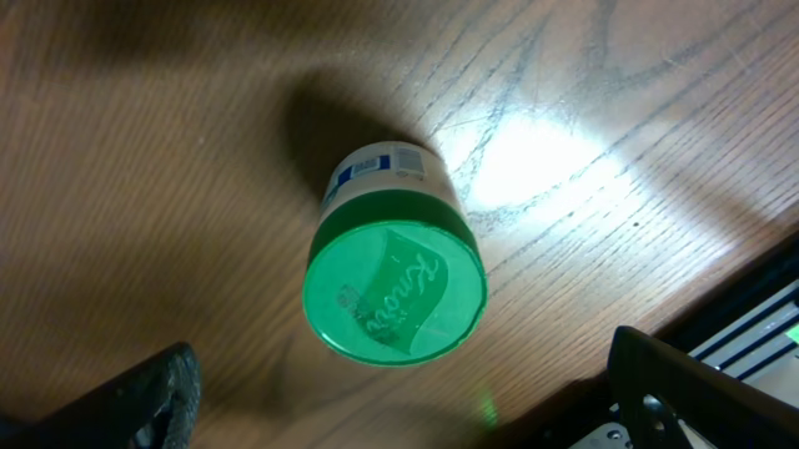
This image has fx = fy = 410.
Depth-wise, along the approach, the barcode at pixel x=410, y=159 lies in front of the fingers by 95 millimetres.
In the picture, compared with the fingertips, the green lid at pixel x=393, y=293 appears higher.
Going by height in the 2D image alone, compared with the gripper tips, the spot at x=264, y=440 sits lower.
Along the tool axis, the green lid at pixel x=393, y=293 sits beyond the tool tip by 44 millimetres.
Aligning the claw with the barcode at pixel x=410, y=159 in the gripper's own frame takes 5 millimetres to the right and 25 millimetres up.
